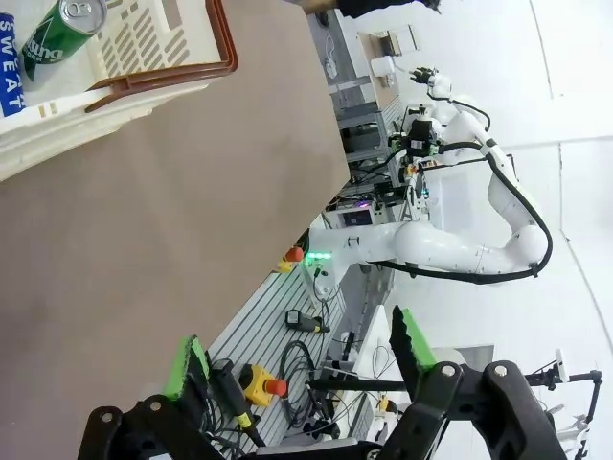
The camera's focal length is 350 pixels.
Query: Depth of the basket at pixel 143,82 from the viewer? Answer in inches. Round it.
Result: 8 inches from the camera.
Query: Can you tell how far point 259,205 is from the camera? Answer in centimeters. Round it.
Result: Roughly 66 centimeters.
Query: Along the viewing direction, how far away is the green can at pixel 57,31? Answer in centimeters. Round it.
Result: Estimated at 20 centimeters.
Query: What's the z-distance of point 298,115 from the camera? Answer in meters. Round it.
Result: 0.84 meters from the camera.
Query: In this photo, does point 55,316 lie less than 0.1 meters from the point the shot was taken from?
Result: no
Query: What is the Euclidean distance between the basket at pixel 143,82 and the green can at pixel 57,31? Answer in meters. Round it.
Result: Approximately 0.12 meters.
